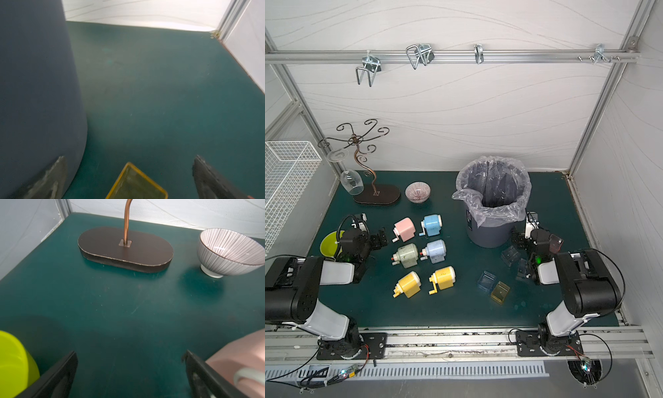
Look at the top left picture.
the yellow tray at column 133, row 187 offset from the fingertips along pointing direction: 0.012 m.
